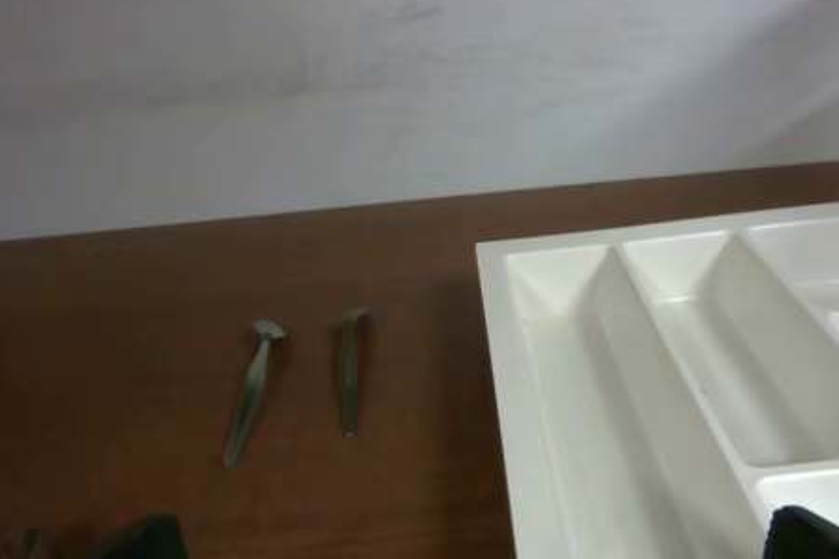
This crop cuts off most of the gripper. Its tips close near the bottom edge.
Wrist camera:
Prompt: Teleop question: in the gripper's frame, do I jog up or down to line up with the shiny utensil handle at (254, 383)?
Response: down

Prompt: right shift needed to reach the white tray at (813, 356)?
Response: yes

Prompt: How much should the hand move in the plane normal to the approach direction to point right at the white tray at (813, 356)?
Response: 17.6 cm to the right and 8.3 cm down

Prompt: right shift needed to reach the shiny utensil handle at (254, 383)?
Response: no

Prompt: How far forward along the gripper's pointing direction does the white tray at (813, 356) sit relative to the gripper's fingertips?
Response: 21.2 cm

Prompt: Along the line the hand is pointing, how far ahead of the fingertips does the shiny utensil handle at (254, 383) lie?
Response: 26.7 cm

